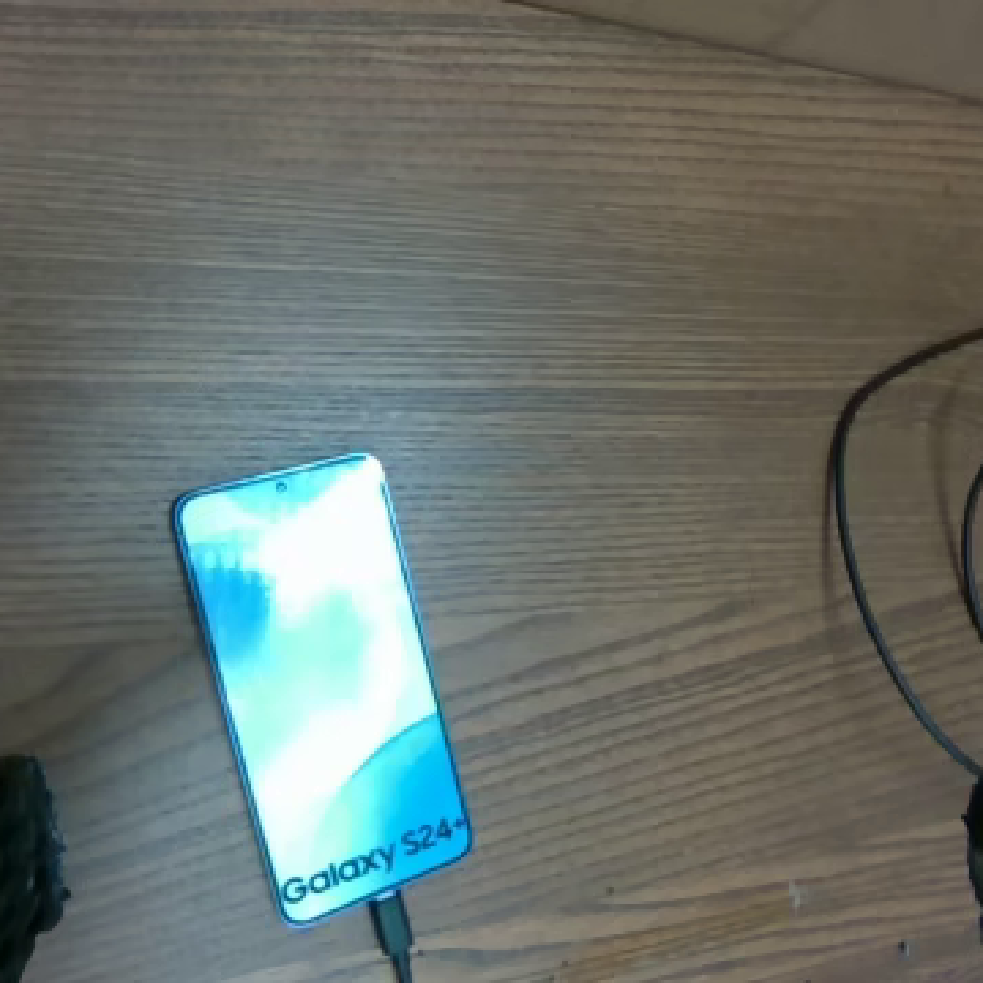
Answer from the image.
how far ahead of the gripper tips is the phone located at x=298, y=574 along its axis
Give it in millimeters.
Approximately 199 mm

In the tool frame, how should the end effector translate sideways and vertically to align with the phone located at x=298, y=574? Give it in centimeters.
Left 6.6 cm and down 9.3 cm

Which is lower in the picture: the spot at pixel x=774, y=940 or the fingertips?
The spot at pixel x=774, y=940

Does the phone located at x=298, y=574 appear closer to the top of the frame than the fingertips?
Yes

